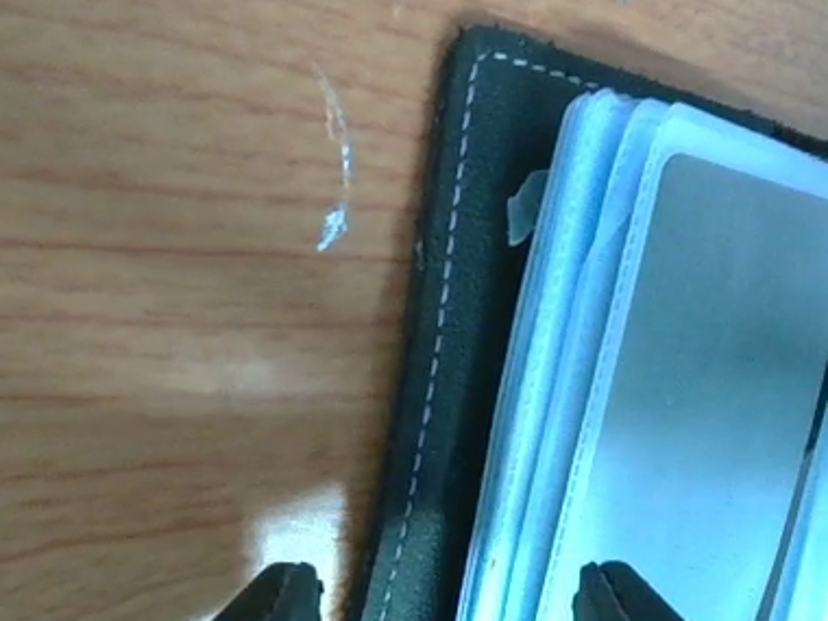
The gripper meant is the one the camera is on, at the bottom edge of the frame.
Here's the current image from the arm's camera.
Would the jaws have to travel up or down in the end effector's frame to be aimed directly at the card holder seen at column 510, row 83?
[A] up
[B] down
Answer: [A] up
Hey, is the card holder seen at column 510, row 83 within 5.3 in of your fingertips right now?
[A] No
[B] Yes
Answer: [B] Yes
